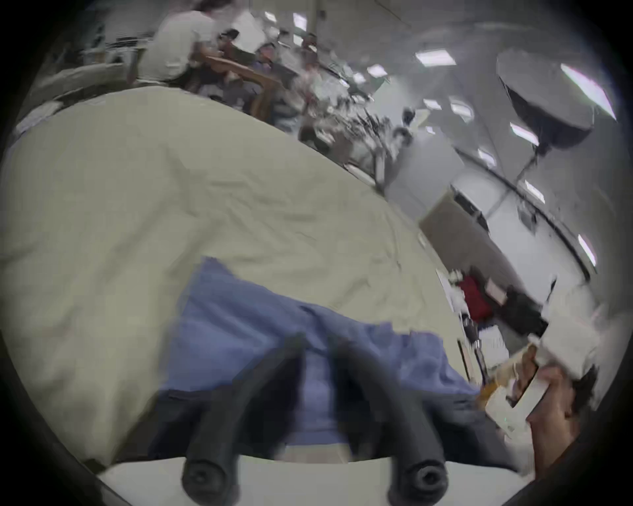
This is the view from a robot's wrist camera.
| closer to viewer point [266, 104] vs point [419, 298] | Point [419, 298]. |
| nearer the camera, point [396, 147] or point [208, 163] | Point [208, 163]. |
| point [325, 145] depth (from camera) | 3.21 m. |
